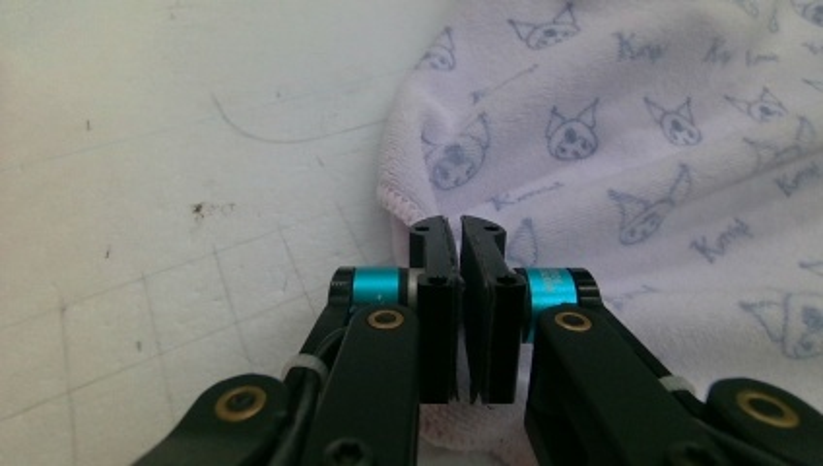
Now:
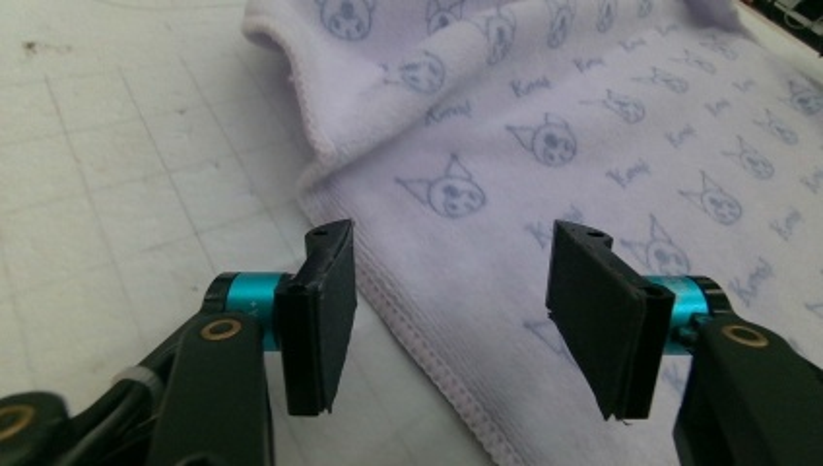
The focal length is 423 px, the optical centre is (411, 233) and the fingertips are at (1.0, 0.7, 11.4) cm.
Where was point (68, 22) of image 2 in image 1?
[229, 172]
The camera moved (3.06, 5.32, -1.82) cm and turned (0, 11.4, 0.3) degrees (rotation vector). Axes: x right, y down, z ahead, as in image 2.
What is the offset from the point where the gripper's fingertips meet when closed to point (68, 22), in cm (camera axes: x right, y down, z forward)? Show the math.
Match in image 1: (229, 172)
Lens distortion: small
Without the rotation = (229, 172) rotated by (0, -11.4, -0.3) degrees = (118, 166)
Parallax in y = 166 - 22 = 144 px
Pixels from centre = 166 - 233 = -67 px
Depth = (focal length × move down - pixels from centre × move ahead) / parallax = (423 × 5.32 - (-67) × (-1.82)) / 144 = (2250.36 - 121.94) / 144 = 2128.42 / 144 = 14.8 cm
Right of the camera ≈ -12.1 cm
Down from the camera ≈ -7.5 cm
From the fingertips = (right, down, depth) - fingertips = (-12.1, -7.5, 14.8) - (1.0, 0.7, 11.4) = (-13.1, -8.2, 3.4) cm
Between the fingers? no
